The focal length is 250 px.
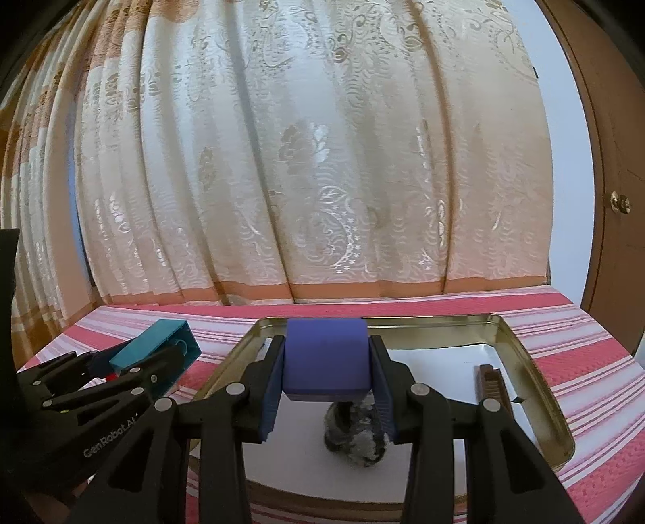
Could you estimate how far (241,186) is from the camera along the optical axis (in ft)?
1.179

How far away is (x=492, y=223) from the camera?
33.5 cm

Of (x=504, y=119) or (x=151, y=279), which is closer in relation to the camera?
(x=504, y=119)

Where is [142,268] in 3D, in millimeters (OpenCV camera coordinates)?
(-425, -20, 459)

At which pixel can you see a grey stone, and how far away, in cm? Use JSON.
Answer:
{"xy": [357, 441], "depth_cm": 14.3}

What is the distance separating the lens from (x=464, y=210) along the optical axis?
0.326 m

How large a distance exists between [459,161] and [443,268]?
0.586 feet

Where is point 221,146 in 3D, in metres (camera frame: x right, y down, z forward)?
(-0.169, -0.212, 0.334)

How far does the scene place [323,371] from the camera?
10.3 centimetres

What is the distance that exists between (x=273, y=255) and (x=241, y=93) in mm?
290

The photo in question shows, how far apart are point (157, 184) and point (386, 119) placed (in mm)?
410

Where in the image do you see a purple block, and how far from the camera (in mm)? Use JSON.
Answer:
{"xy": [327, 359], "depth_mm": 106}

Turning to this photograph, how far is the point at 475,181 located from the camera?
0.305 metres

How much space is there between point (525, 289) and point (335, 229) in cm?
38.5

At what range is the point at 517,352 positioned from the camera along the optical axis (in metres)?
0.177

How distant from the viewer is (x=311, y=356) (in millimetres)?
107

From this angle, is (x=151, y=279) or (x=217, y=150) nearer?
(x=217, y=150)

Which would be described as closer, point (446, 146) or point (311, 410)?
point (311, 410)

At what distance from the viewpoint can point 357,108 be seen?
1.081ft
